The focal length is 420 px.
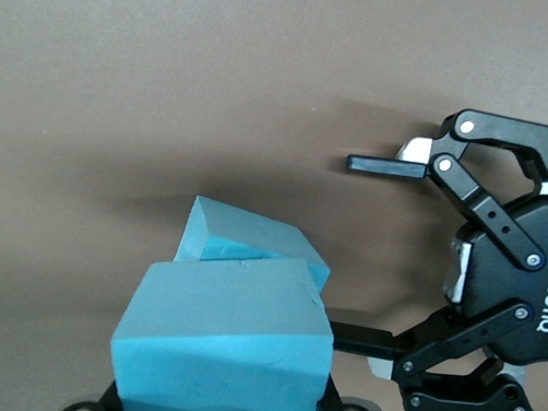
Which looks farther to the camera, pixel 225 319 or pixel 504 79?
pixel 504 79

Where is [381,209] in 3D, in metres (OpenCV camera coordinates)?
(0.066, 0.002, 0.262)

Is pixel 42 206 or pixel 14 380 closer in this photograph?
pixel 42 206

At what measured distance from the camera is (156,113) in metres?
0.214

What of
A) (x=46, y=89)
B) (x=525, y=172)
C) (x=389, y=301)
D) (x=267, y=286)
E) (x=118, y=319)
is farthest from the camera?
(x=389, y=301)

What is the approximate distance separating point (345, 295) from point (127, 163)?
0.518ft

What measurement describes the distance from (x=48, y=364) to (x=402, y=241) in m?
0.230

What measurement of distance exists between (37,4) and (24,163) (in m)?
0.075

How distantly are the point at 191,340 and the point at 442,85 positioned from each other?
205mm

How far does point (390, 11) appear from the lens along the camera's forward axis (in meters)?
0.226

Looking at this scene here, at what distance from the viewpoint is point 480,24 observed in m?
0.240

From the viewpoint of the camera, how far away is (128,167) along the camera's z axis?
0.219 meters

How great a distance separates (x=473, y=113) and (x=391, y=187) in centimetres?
6.9

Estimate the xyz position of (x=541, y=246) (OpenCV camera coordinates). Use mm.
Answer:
(126, 19, 203)

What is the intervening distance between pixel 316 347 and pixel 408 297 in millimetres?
188

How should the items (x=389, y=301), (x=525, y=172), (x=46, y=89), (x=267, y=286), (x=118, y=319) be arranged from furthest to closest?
(x=389, y=301) → (x=118, y=319) → (x=525, y=172) → (x=46, y=89) → (x=267, y=286)

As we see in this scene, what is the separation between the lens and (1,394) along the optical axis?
242mm

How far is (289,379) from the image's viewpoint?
0.396ft

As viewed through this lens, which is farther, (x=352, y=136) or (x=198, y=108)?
(x=352, y=136)

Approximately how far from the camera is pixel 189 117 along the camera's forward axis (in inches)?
8.62

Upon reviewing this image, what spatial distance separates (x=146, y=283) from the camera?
5.95 inches

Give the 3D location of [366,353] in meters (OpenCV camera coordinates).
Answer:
(0.048, 0.077, 0.220)

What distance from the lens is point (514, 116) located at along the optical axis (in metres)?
0.263
